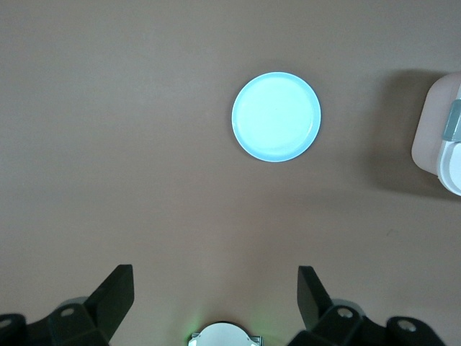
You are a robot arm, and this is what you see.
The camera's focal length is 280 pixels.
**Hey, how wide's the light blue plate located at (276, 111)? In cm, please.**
I'd put it at 18.4 centimeters.

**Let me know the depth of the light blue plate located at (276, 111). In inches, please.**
Roughly 23.4 inches.

